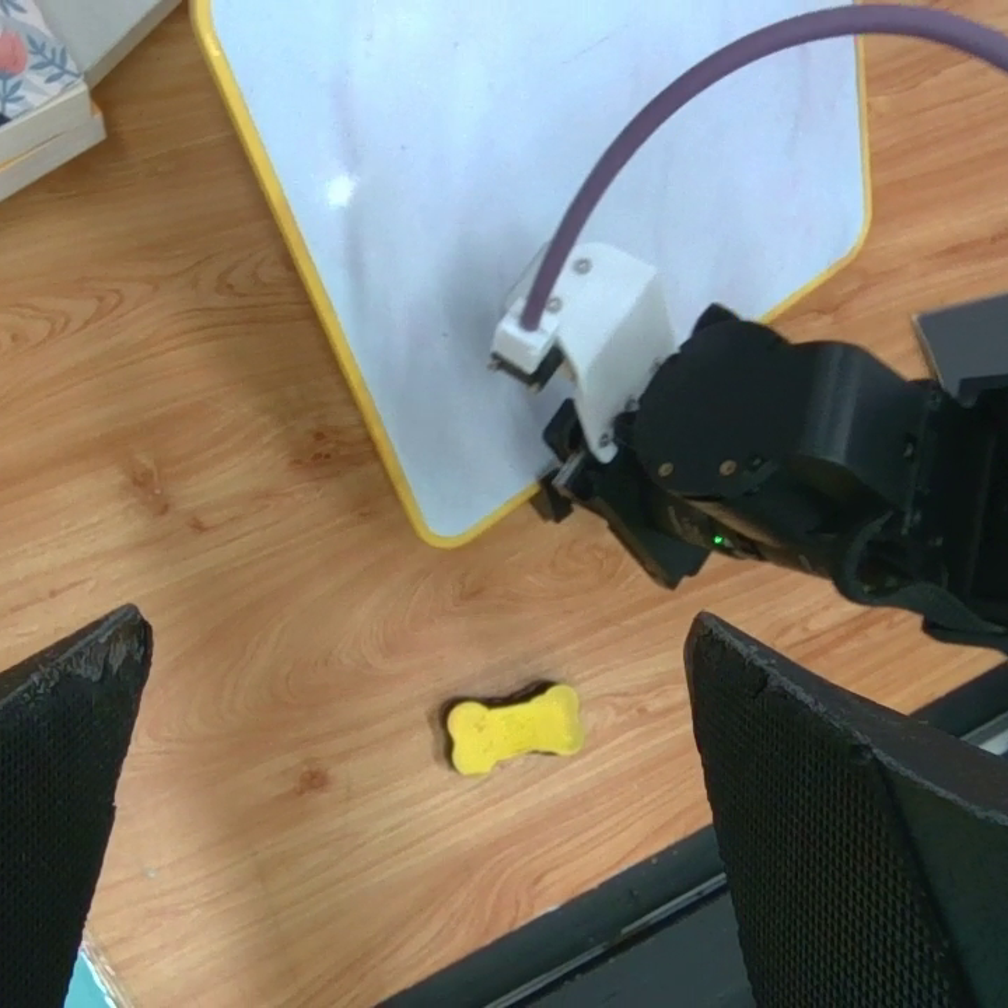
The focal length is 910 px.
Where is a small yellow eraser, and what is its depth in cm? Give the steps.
Pixel: (508, 730)
Opposite edges: (451, 741), (579, 719)
Apparent size = √((579 − 451)² + (741 − 719)²) = 130 px
Physical size ≈ 7.0 cm
Distance = focal length × physical size / apparent size = 910 × 7.0 / 130 = 49.0 cm
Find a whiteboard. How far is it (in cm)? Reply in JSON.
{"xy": [427, 109], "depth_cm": 36.4}
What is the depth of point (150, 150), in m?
0.480
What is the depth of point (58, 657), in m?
0.116
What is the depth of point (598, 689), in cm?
50.3
